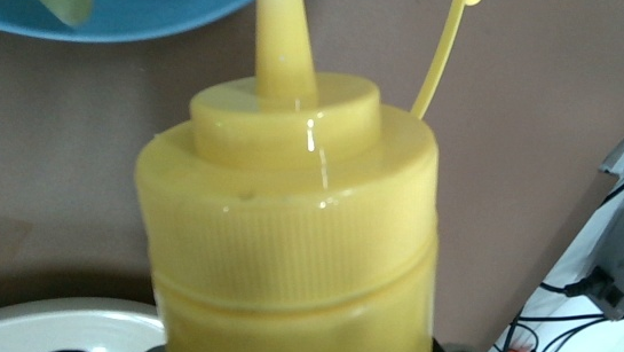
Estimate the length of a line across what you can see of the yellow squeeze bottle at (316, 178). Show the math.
Physical size ≈ 5.2 cm
Edge pixels: (136, 178), (435, 178)
Size in the image = 435 - 136 = 299 px
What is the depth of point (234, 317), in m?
0.07
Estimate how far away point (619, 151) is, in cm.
39.2
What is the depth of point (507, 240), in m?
0.42
